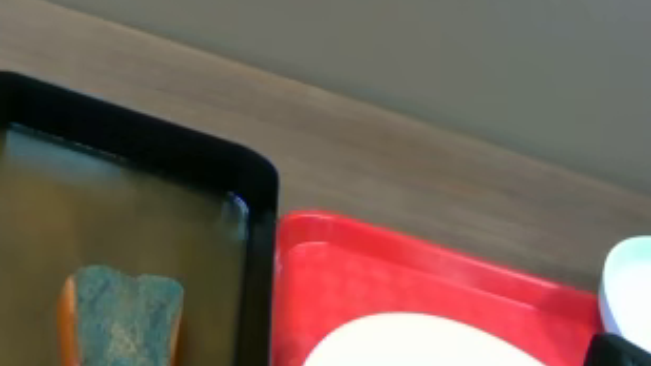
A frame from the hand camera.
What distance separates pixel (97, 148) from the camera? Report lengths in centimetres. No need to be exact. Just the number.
40
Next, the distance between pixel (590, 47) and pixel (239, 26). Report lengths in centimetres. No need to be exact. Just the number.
31
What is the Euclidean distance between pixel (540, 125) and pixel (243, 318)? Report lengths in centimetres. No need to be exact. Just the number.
43
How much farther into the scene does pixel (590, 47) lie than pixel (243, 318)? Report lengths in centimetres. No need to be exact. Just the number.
29
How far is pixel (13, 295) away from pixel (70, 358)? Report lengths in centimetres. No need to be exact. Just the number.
6
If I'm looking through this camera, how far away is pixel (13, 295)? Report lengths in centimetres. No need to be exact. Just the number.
29
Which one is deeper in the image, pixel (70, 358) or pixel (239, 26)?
pixel (239, 26)
